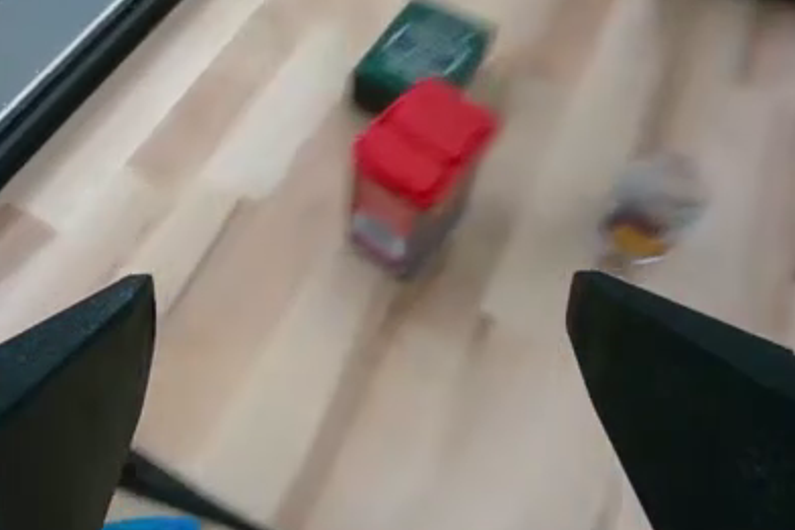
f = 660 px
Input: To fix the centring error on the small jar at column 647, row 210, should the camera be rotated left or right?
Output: right
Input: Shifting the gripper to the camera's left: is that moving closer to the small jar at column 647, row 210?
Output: no
